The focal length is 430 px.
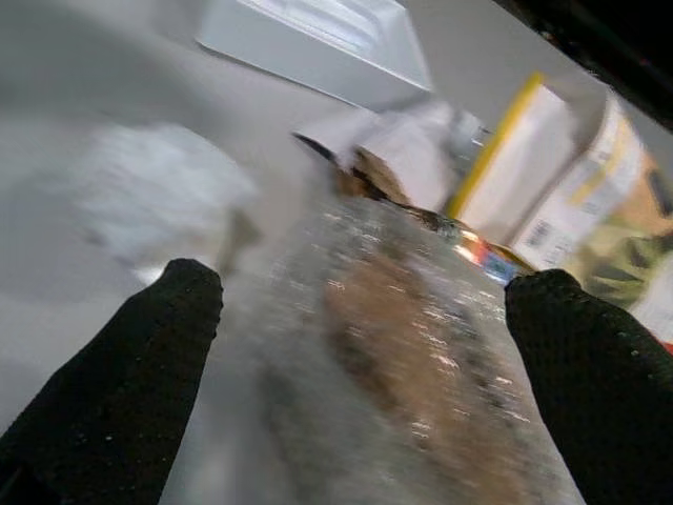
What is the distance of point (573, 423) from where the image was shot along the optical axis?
0.249 ft

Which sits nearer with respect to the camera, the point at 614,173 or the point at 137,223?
the point at 137,223

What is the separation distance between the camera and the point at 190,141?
0.463ft

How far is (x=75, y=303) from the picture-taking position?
0.129m

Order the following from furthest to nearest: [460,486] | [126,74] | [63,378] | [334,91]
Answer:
[334,91] → [126,74] → [460,486] → [63,378]

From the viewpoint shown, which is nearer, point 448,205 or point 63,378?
point 63,378

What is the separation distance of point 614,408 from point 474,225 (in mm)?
160

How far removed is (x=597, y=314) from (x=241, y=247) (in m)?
0.128

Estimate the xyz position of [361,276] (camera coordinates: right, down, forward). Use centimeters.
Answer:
(0.8, 0.9, 13.5)

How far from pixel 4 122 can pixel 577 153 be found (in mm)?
252

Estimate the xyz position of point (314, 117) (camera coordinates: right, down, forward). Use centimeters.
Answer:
(-1.2, -7.3, 24.0)

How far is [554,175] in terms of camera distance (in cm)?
22.3

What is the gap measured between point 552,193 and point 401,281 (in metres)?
0.131

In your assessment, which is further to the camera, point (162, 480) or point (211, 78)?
point (211, 78)

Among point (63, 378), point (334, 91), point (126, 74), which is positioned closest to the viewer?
point (63, 378)

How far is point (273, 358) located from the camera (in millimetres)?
145

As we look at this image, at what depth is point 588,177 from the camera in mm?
217

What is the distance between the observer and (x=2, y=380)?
0.364 ft

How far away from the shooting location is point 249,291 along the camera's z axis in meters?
0.161

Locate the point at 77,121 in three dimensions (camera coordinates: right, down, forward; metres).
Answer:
(-0.099, -0.048, 0.161)

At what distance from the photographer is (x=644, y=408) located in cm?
6.1

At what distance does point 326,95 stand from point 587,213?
15.9 centimetres
